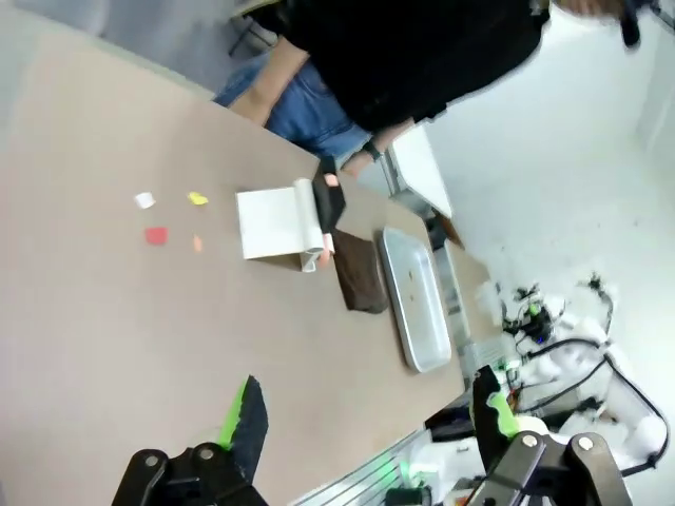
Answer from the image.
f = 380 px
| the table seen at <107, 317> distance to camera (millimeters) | 323 |
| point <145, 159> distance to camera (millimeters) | 418 |
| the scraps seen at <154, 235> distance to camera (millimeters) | 402 |
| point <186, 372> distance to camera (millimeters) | 378 |
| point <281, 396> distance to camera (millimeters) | 486 |
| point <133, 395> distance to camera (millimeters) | 317 |
